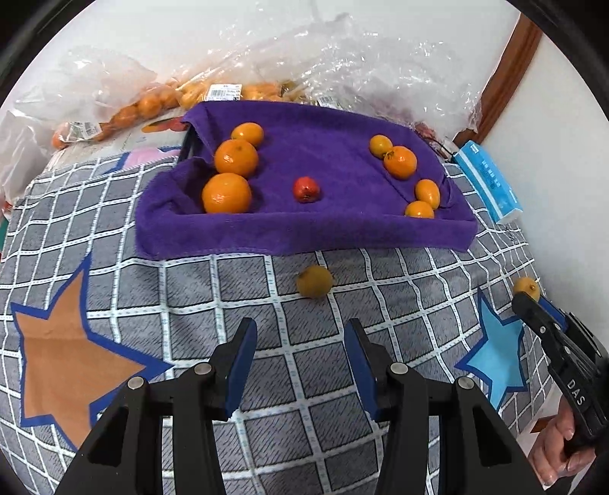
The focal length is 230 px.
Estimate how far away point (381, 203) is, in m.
0.238
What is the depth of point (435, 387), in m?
0.067
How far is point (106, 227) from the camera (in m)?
0.157
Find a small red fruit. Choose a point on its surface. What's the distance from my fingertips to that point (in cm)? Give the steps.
Where the fingertips would meet: at (300, 325), depth: about 13.1 cm
Small red fruit: at (307, 191), depth: about 19.9 cm
Ahead = object depth - fingertip depth = 19.9 - 13.1 = 6.8 cm
Right of the fingertips: about 0.7 cm
Down from the fingertips: about -9.8 cm
Distance = sqrt(ahead^2 + right^2 + down^2) = sqrt(6.8^2 + 0.7^2 + (-9.8)^2) = 11.9 cm
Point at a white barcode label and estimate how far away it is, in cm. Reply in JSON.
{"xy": [219, 91], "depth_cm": 25.8}
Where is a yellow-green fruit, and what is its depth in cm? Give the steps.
Position in the image: (314, 282)
Opposite edges: (302, 295), (327, 269)
Size in the image = sqrt((327 - 302)^2 + (295 - 269)^2) = 36 px
True size: about 2.5 cm
Depth = focal length * true size / size in the image = 230 * 2.5 / 36 = 16.0 cm
